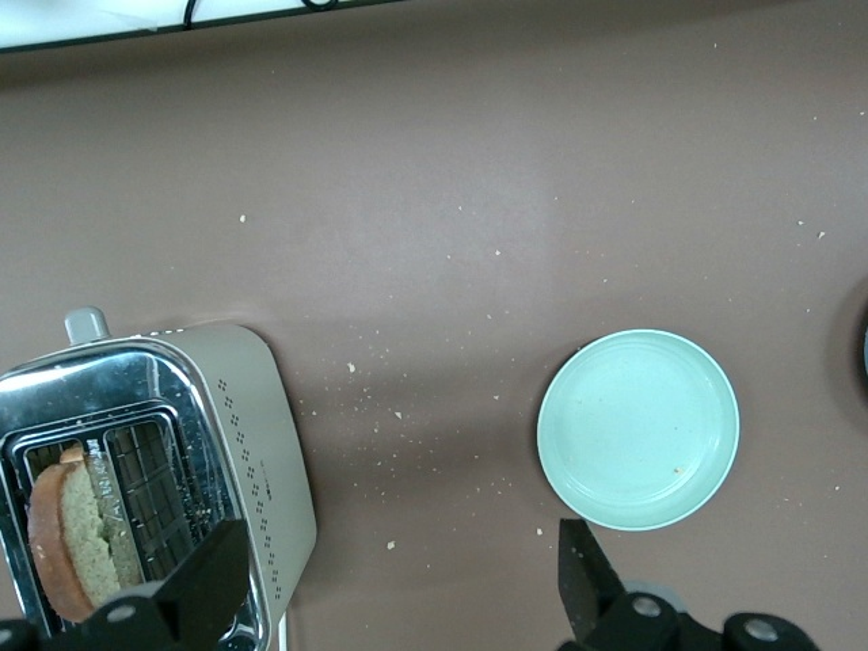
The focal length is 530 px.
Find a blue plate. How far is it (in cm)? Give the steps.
Location: (638, 427)
Edge pixels: (537, 429), (738, 429)
Span in pixels = 738 - 537 = 201 px
Physical span ≈ 20.0 cm
Depth = focal length × physical span / span in pixels = 530 × 20.0 / 201 = 52.7 cm
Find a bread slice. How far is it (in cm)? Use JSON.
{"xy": [76, 570], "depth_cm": 30.5}
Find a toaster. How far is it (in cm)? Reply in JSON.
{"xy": [179, 414], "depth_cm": 33.4}
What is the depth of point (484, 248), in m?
0.513
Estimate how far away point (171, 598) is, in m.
0.113
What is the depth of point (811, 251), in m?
0.522
